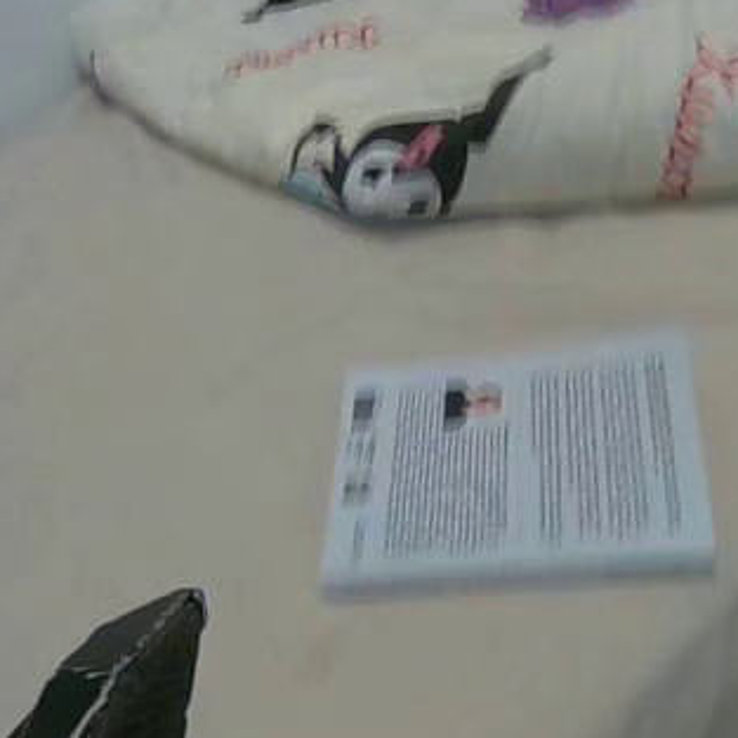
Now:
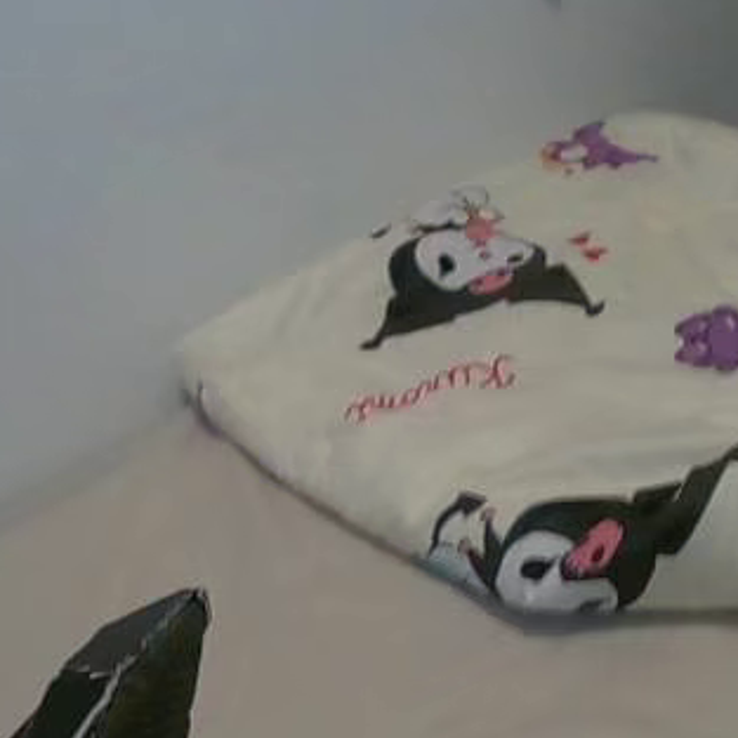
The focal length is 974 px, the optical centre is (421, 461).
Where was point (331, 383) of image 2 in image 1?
[213, 48]
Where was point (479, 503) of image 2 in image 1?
[331, 125]
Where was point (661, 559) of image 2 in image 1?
[473, 151]
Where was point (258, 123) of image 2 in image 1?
out of view
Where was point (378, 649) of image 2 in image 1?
[243, 252]
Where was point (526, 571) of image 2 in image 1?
[366, 177]
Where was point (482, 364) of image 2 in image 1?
[351, 29]
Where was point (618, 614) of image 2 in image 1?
[443, 215]
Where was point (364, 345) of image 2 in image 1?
[246, 17]
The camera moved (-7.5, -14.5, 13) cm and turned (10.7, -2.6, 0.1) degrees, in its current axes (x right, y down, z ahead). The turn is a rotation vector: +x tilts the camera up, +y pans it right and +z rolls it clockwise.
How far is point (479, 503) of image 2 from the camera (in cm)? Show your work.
In image 1: (331, 125)
Lens distortion: small
With the camera's turn undone = (331, 125) rotated by (-10.7, 2.6, -0.1) degrees = (378, 319)
Parallax in y = 319 − 503 = -184 px
Pixels from centre = 319 − 461 = -142 px
Depth = (focal length × move down − pixels from centre × move ahead) ÷ parallax = (974 × (-14.5) − (-142) × 13) ÷ (-184) = (-14123 − (-1846)) ÷ (-184) = -12277 ÷ (-184) = 66.7 cm
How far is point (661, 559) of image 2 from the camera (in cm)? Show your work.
In image 1: (473, 151)
Lens distortion: small
With the camera's turn undone = (473, 151) rotated by (-10.7, 2.6, -0.1) degrees = (514, 341)
Parallax in y = 341 − 559 = -218 px
Pixels from centre = 341 − 461 = -120 px
Depth = (focal length × move down − pixels from centre × move ahead) ÷ parallax = (974 × (-14.5) − (-120) × 13) ÷ (-218) = (-14123 − (-1560)) ÷ (-218) = -12563 ÷ (-218) = 57.6 cm
